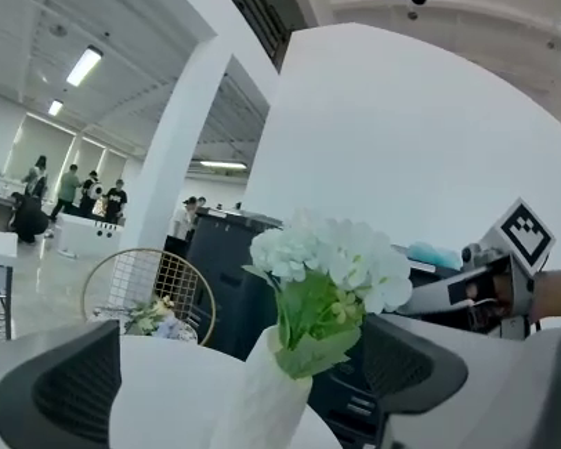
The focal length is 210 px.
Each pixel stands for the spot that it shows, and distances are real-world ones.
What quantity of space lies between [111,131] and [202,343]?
17.827 feet

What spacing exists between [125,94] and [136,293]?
3296 millimetres

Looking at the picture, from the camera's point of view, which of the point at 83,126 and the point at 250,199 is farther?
the point at 83,126

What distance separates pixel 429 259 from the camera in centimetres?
69.4

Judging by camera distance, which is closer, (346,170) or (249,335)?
(249,335)

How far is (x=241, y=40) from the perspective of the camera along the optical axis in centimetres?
146.2

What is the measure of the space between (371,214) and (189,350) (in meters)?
1.58

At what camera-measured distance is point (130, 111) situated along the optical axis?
2.82 metres

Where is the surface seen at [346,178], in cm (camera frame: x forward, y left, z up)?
(173.9, -55.7, 37.9)

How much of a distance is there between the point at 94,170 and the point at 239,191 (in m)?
3.75

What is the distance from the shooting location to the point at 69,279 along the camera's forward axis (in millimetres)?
1780

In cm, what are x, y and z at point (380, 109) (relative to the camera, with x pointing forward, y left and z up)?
(171.4, -93.7, 102.3)

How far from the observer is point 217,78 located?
4.437ft

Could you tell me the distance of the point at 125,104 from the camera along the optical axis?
269.3 cm

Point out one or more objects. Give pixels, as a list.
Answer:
- blooms (337, 261)
- white textured vase (257, 422)

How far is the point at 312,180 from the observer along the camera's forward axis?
1831mm

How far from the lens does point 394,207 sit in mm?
1585

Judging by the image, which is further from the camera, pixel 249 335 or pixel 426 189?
pixel 426 189
